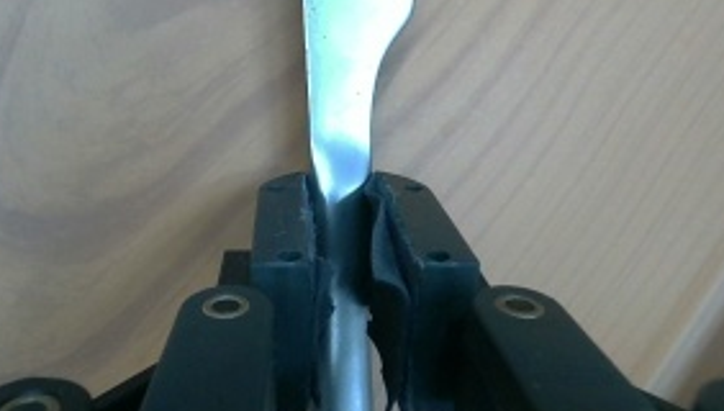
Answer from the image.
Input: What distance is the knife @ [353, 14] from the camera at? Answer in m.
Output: 0.100 meters
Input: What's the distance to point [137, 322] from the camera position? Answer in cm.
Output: 10.0 centimeters
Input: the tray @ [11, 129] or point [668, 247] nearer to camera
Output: the tray @ [11, 129]
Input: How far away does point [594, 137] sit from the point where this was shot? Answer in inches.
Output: 5.1 inches
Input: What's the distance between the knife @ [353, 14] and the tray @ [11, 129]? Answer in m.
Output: 0.064 meters
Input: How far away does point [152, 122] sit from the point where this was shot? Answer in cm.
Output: 10.2 centimeters
